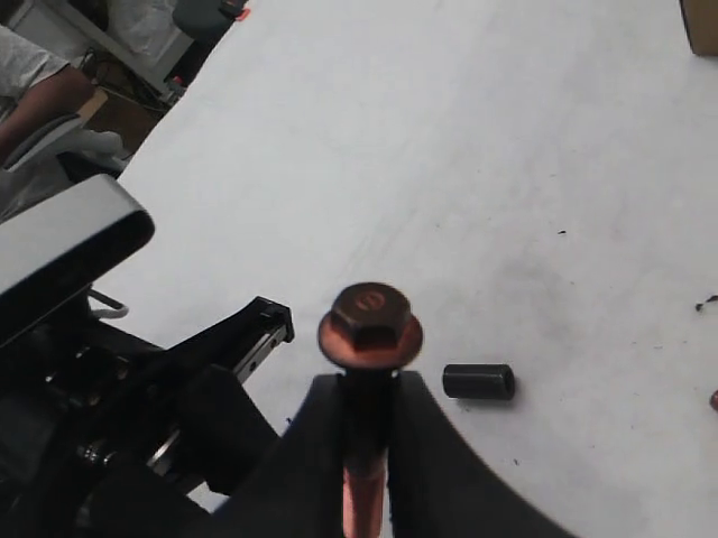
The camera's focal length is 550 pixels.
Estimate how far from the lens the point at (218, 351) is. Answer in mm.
Approximately 191 mm
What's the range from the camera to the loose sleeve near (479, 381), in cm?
Approximately 28.0 cm
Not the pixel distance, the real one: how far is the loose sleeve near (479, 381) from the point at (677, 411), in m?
Approximately 0.088 m
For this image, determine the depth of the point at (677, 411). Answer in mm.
Approximately 243 mm
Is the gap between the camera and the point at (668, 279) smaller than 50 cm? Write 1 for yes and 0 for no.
1
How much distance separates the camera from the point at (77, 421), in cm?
Approximately 17.8 cm
